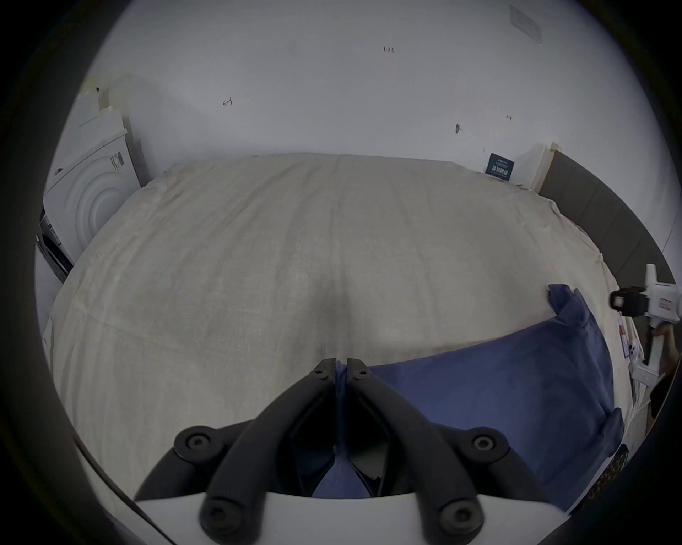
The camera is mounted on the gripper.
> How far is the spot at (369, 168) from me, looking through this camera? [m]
It's roughly 0.561 meters from the lens.
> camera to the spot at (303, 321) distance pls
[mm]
218 millimeters.
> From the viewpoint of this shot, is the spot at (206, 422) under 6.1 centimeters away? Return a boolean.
False
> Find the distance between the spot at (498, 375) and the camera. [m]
The spot at (498, 375) sits about 0.165 meters away.
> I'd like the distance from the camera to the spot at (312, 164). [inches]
It's roughly 22.5 inches from the lens.
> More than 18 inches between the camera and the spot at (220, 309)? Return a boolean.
False
